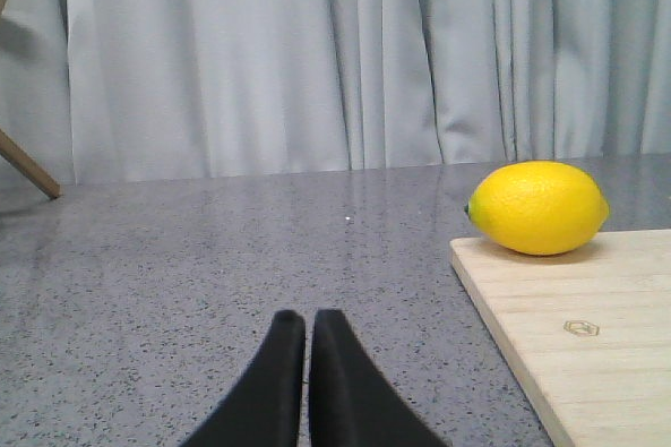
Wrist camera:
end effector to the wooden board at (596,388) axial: 11 centimeters
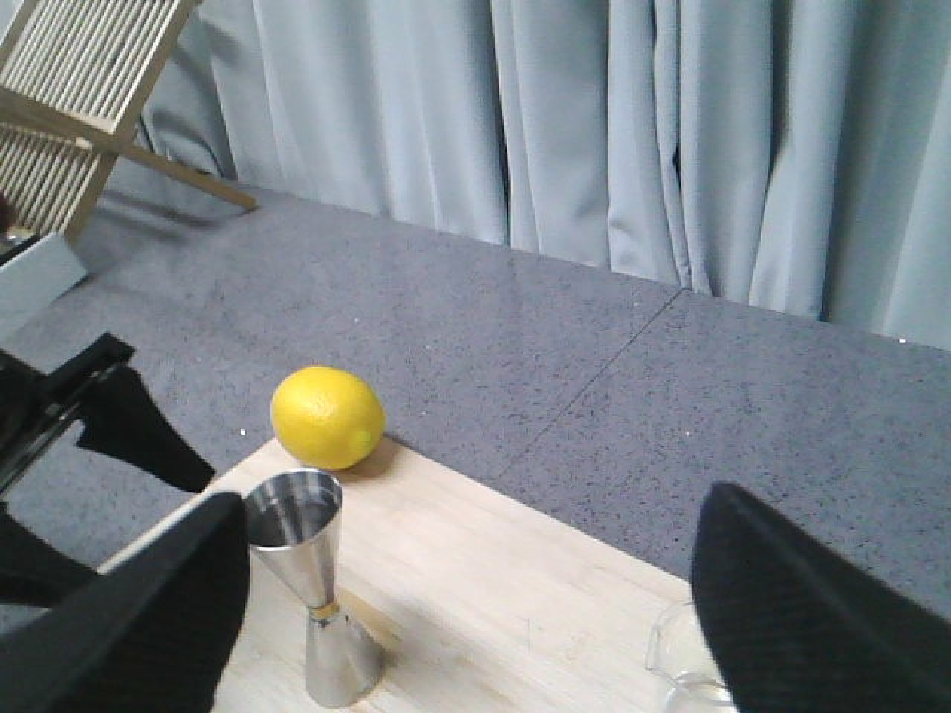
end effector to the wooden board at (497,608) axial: 22 centimeters
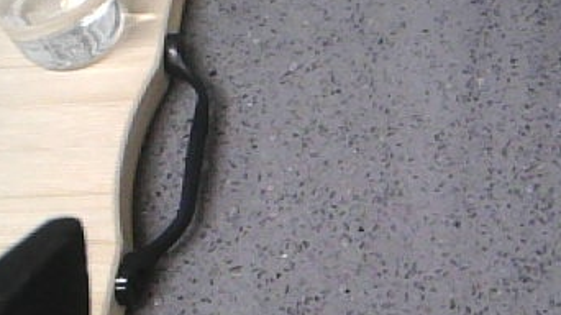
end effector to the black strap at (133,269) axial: 14 centimeters
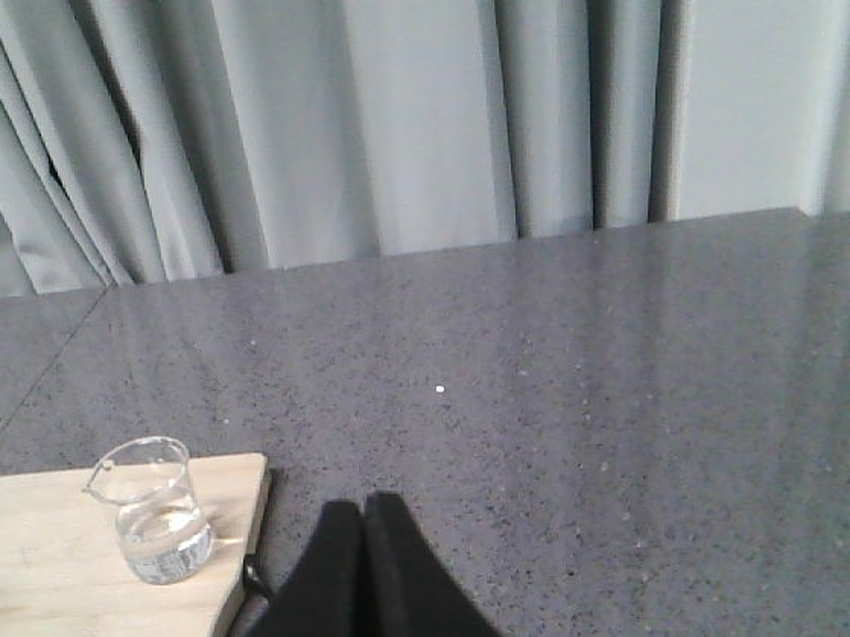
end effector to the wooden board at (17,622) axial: 21 centimeters
